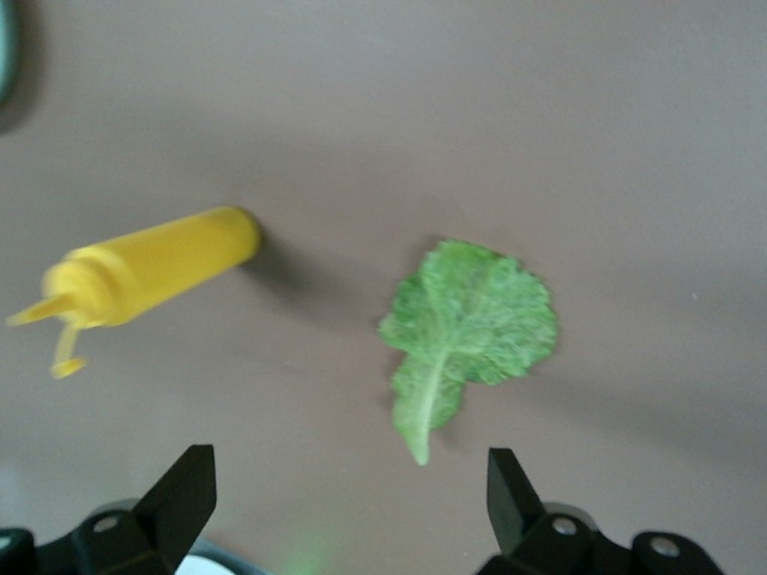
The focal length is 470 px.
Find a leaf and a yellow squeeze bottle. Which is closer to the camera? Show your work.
Leaf: pixel (472, 318), depth ≈ 32.0 cm
Yellow squeeze bottle: pixel (108, 282), depth ≈ 24.6 cm
Depths: 24.6 < 32.0
Answer: yellow squeeze bottle
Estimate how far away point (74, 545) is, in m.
0.099
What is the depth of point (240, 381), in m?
0.435
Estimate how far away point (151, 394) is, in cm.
48.0
